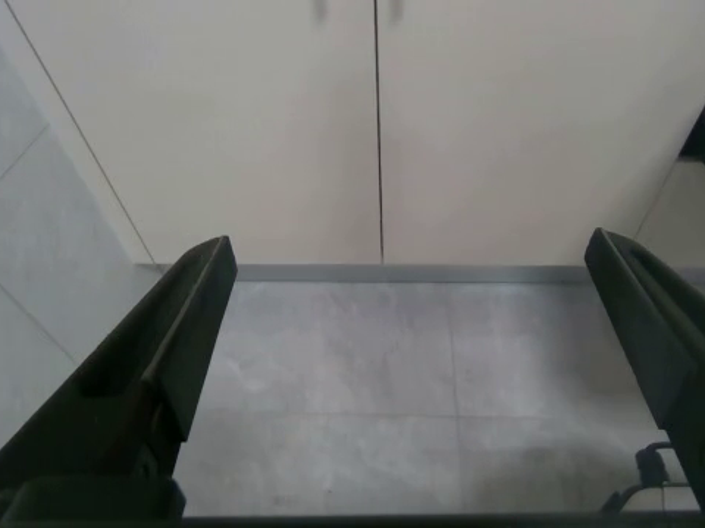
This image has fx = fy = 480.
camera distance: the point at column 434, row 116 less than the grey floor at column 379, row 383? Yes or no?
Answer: Yes
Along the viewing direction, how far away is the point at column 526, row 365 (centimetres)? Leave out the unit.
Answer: 88
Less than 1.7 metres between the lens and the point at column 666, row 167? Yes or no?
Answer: Yes
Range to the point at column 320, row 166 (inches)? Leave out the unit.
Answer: 29
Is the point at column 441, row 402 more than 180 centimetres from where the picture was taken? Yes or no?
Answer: No
